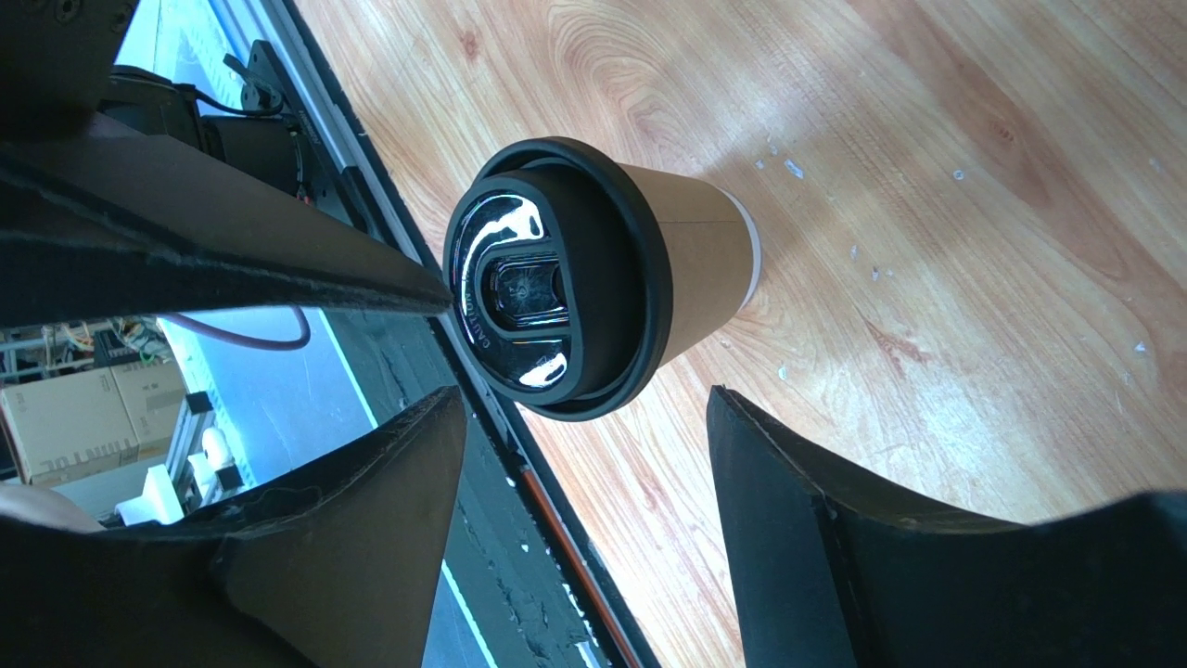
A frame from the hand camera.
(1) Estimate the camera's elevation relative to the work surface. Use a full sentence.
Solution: The lens's height over the work surface is 0.224 m.
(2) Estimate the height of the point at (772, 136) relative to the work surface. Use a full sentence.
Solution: The point at (772, 136) is 0.000 m above the work surface.
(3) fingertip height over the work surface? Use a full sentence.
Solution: The tool tip's height over the work surface is 0.119 m.
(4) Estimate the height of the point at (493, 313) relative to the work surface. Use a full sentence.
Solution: Measured up from the work surface, the point at (493, 313) is at 0.113 m.
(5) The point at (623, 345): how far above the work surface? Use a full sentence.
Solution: Measured up from the work surface, the point at (623, 345) is at 0.098 m.
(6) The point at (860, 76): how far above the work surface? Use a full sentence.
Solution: The point at (860, 76) is 0.000 m above the work surface.
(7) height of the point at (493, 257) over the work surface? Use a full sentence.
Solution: Relative to the work surface, the height of the point at (493, 257) is 0.113 m.
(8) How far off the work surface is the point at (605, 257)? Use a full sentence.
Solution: Relative to the work surface, the height of the point at (605, 257) is 0.102 m.
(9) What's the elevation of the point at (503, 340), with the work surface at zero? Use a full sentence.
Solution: Relative to the work surface, the height of the point at (503, 340) is 0.111 m.
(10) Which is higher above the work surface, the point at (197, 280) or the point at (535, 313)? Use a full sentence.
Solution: The one that's higher is the point at (197, 280).
